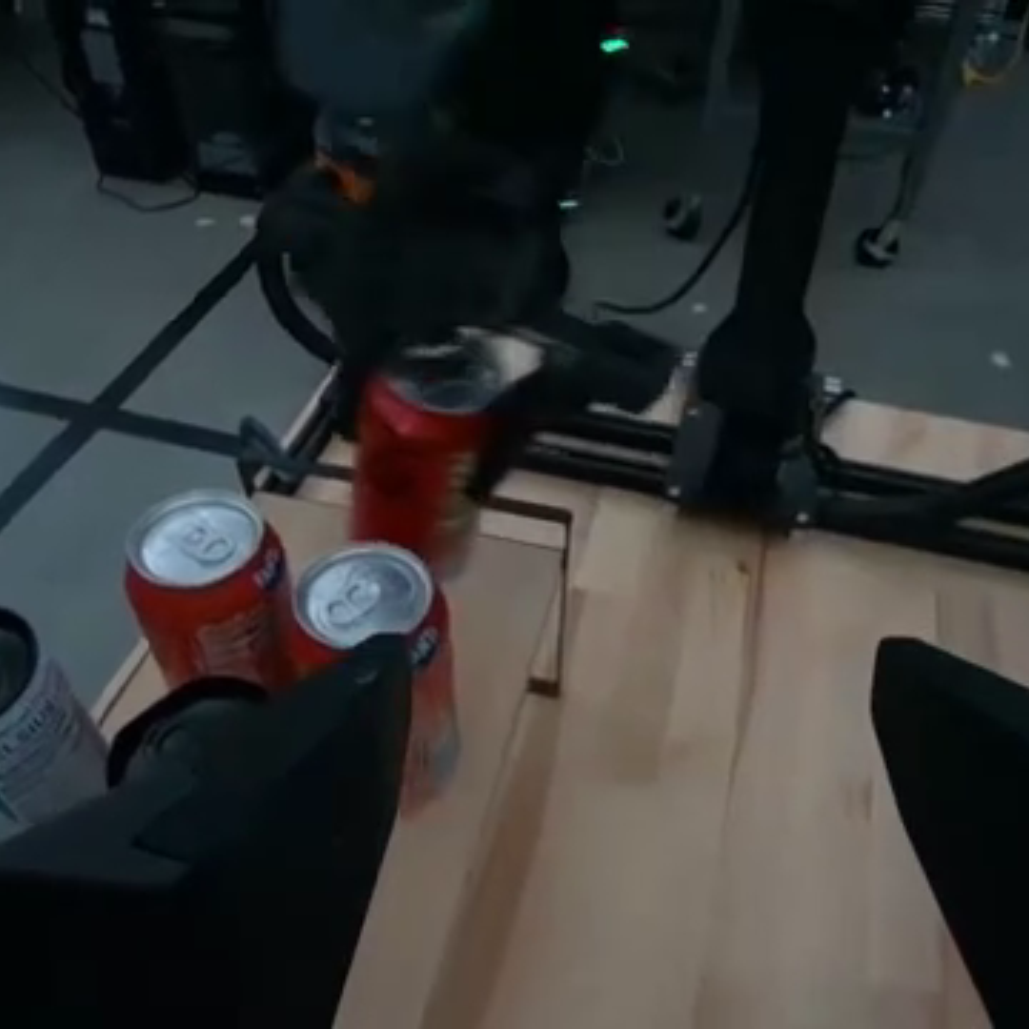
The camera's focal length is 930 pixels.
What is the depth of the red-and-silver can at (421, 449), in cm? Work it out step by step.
Real size: about 5.1 cm
Edges: (359, 438), (474, 460)
Apparent size = sqrt((474 - 359)^2 + (460 - 438)^2) = 117 px
Distance = focal length * real size / apparent size = 930 * 5.1 / 117 = 40.5 cm
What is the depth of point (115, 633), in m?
1.69
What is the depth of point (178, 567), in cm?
36.3
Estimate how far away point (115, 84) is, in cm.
276.0
